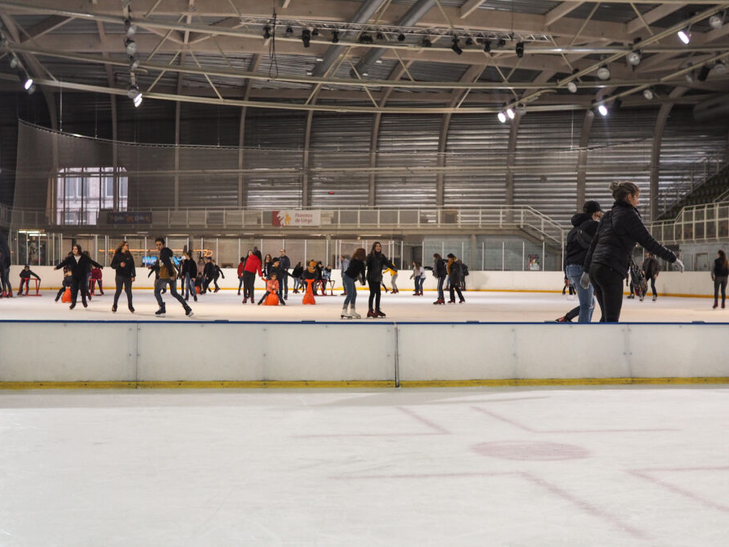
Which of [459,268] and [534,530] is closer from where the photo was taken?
[534,530]

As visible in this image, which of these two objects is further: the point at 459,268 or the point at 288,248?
the point at 288,248

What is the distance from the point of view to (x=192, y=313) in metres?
16.8

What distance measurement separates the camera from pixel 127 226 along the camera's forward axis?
1490 inches

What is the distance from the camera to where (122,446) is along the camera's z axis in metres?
5.11

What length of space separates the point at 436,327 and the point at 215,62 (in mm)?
30072

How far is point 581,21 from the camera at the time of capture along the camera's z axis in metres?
28.0

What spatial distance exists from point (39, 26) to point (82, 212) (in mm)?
10888

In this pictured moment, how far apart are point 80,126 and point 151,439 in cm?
3857

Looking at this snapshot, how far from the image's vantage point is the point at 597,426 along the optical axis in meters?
6.00

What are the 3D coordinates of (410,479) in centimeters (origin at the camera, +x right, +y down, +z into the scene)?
(23, 102, 430)

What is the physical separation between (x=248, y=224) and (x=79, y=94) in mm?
10664

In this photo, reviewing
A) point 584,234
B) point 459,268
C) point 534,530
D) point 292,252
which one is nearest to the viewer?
point 534,530

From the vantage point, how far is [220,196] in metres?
40.3

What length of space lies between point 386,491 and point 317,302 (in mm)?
20472

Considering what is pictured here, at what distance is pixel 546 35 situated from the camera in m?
27.3

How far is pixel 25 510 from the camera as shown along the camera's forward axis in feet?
11.9

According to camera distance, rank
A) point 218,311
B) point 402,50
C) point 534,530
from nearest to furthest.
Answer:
1. point 534,530
2. point 218,311
3. point 402,50

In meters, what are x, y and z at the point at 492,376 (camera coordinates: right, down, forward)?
(1.24, 1.00, 8.50)

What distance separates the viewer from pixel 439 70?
36336mm

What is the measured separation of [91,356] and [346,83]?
23.0m

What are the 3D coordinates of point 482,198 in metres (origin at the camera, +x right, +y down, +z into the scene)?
(5.46, -3.45, 40.41)

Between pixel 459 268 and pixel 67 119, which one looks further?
pixel 67 119
